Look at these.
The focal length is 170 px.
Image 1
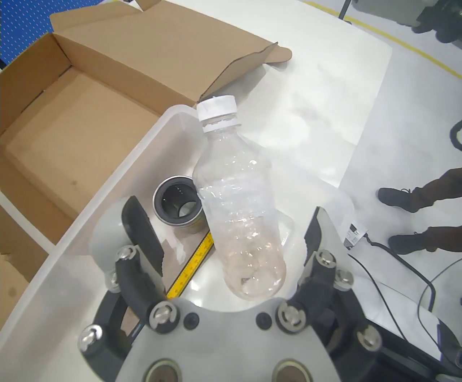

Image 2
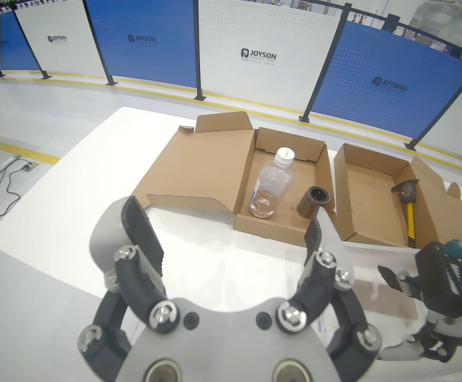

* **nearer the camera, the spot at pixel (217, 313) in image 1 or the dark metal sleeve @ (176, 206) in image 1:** The spot at pixel (217, 313) in image 1.
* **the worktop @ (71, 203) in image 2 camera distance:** 42 centimeters.
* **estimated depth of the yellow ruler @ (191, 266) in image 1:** 20 centimeters.
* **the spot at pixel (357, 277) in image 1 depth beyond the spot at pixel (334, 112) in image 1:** 32 centimeters.
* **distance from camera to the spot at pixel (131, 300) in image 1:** 7 centimeters.
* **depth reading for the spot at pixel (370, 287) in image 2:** 34 centimeters.
